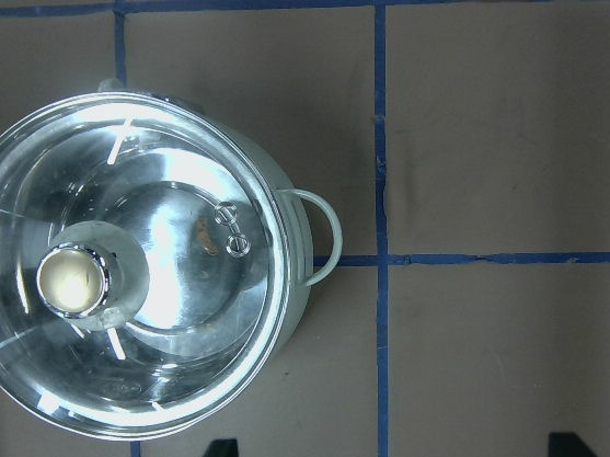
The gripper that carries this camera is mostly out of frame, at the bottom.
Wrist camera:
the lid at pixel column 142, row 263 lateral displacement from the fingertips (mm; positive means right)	-145
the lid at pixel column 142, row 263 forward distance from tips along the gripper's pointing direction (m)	0.17
